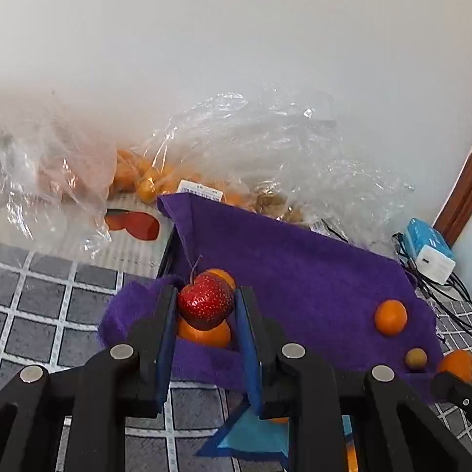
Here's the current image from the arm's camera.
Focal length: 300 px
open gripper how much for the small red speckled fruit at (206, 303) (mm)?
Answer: ~22 mm
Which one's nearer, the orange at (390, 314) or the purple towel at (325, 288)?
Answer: The orange
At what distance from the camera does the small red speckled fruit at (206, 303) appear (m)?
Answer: ~0.109 m
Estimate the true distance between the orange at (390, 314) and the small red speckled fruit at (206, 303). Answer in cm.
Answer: ~27.9 cm
